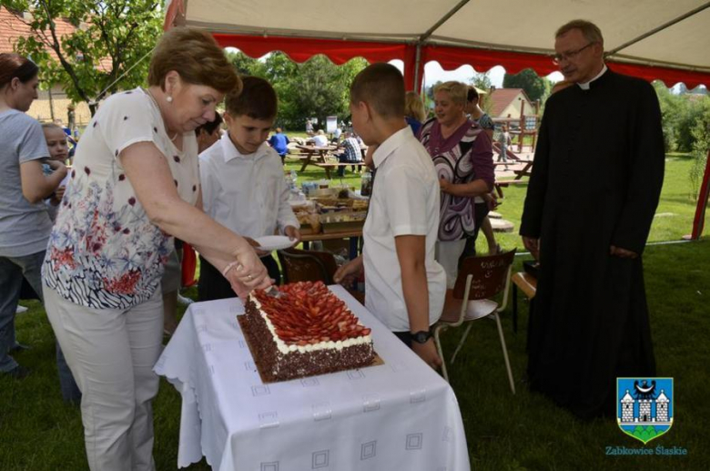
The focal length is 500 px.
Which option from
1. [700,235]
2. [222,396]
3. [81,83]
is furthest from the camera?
[81,83]

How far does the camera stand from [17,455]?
8.33 feet

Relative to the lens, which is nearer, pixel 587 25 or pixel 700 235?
pixel 587 25

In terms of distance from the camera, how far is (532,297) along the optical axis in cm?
342

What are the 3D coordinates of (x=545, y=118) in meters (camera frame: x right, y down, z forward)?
(1.17, -0.72, 3.07)

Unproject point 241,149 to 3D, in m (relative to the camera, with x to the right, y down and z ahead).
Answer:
(-0.59, -0.44, 2.59)

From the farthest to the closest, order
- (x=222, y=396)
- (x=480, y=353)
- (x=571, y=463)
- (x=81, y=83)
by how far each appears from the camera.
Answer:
(x=81, y=83)
(x=480, y=353)
(x=571, y=463)
(x=222, y=396)

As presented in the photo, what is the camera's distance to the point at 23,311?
451 cm

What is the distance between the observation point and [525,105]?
58.8m

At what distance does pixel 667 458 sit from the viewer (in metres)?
2.62

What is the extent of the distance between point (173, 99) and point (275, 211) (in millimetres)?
1278

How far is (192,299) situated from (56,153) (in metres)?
2.15

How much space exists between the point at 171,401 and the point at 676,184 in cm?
1519

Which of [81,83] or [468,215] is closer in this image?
[468,215]

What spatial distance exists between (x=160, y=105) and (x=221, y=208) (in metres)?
1.08

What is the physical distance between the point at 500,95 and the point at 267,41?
179 ft

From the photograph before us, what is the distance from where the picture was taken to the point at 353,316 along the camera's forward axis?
5.32 ft

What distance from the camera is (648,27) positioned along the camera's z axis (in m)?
5.03

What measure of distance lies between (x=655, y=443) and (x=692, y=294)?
3126 millimetres

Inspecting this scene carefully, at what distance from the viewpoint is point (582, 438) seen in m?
2.75

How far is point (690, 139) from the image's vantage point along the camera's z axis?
2236 centimetres

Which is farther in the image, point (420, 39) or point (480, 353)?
point (420, 39)

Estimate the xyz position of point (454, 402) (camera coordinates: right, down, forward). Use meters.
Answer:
(0.27, 0.46, 1.37)
